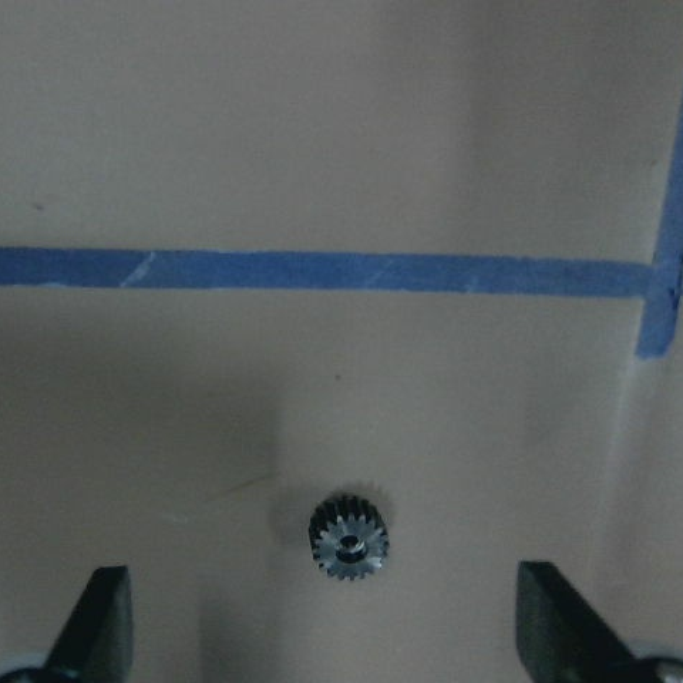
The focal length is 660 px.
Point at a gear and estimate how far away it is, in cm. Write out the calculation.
Pixel: (347, 534)
Endpoints: (339, 495), (357, 577)
Size in the image = √((357 − 339)² + (577 − 495)²) = 84 px
Physical size ≈ 2.4 cm
Distance from the camera = focal length × physical size / size in the image = 660 × 2.4 / 84 = 18.9 cm
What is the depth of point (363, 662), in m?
0.21
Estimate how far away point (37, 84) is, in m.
0.16
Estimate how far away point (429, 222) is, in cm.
16.9
